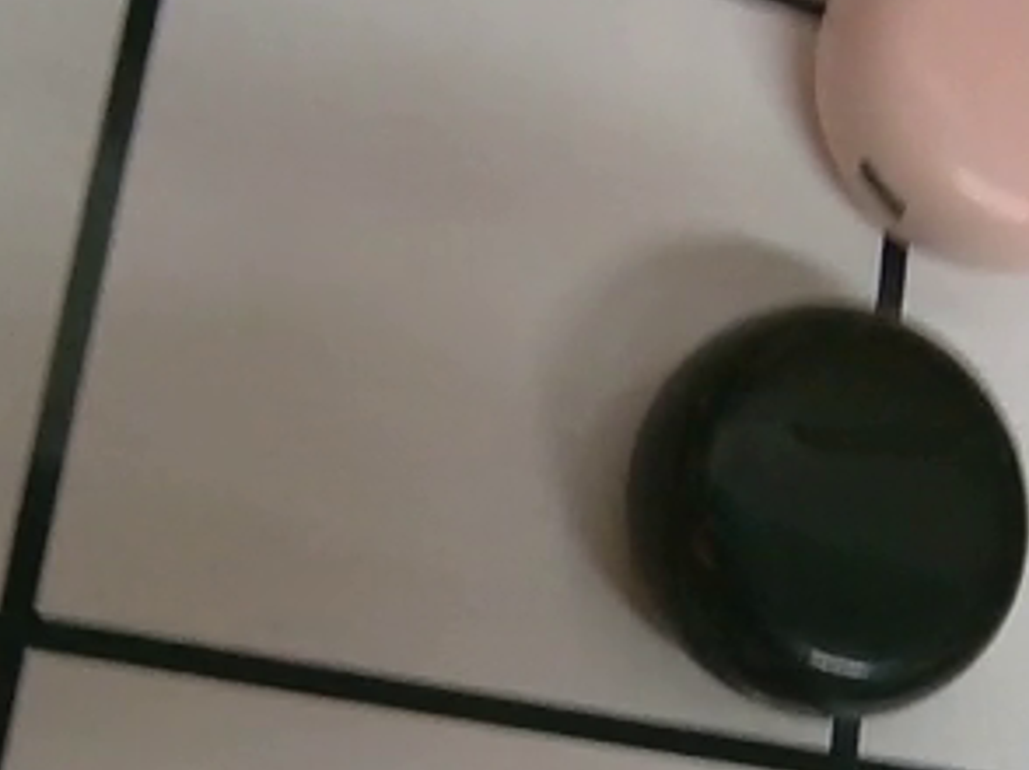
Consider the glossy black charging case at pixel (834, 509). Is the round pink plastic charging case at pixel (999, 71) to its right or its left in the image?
right
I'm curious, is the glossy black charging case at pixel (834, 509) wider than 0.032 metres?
yep
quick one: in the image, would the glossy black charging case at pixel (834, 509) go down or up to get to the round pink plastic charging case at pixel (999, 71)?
up
